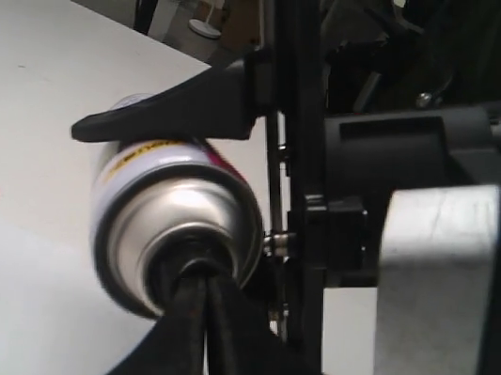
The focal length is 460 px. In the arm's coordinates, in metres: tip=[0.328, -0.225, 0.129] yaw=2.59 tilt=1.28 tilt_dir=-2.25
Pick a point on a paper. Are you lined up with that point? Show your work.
Paper: pixel (12, 326)
Spot straight below the gripper: below the image
Error right in the image ≈ -0.054 m
Error up in the image ≈ 0.098 m
Image right, in the arm's axes = (cos(yaw), sin(yaw)) = (cos(2.59), sin(2.59)) = (-0.852, 0.524)
Image up, in the arm's axes = (-sin(yaw), cos(yaw)) = (-0.524, -0.852)
Move = error right · image right + error up · image up = -0.054 · (-0.852, 0.524) + 0.098 · (-0.524, -0.852) = (-0.005, -0.112) m
New position = tip + move = (0.328, -0.225) + (-0.005, -0.112) = (0.323, -0.337) m
Length of the move = √((-0.005)² + (-0.112)²) = 0.112 m
Lined up (within 0.02 m)? 0.112 ≥ 0.02, so no
